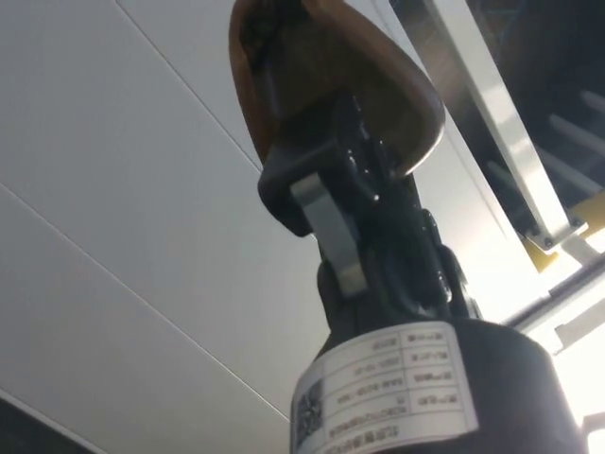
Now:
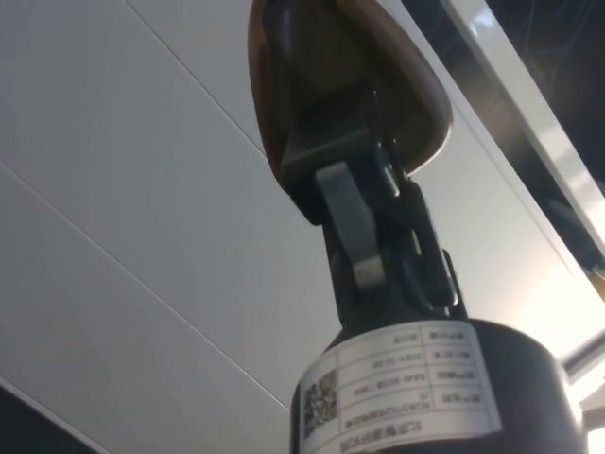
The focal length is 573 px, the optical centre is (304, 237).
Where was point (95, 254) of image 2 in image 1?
[33, 225]
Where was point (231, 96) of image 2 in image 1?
[185, 61]
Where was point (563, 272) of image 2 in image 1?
[506, 247]
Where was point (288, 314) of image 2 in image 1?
[240, 286]
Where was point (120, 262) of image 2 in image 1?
[62, 233]
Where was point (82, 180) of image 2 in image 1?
[19, 145]
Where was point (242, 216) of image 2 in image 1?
[195, 187]
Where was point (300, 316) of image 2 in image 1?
[251, 288]
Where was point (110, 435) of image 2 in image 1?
[52, 406]
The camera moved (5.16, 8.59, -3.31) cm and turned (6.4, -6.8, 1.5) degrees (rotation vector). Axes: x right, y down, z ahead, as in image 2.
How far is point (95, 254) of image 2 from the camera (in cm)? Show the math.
Match in image 1: (33, 225)
Lens distortion: small
Without the rotation = (33, 225) rotated by (-6.4, 6.8, -1.5) degrees = (112, 294)
Parallax in y = 294 - 254 = 40 px
Pixels from centre = 294 - 237 = 57 px
Depth = (focal length * move down - pixels from centre * move ahead) / parallax = (573 * 8.59 - 57 * (-3.31)) / 40 = (4922.07 - (-188.67)) / 40 = 5110.74 / 40 = 127.8 cm
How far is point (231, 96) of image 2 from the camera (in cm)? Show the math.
Match in image 1: (185, 61)
Lens distortion: small
Without the rotation = (185, 61) rotated by (-6.4, 6.8, -1.5) degrees = (253, 134)
Parallax in y = 134 - 96 = 38 px
Pixels from centre = 134 - 237 = -103 px
Depth = (focal length * move down - pixels from centre * move ahead) / parallax = (573 * 8.59 - (-103) * (-3.31)) / 38 = (4922.07 - 340.93) / 38 = 4581.14 / 38 = 120.6 cm
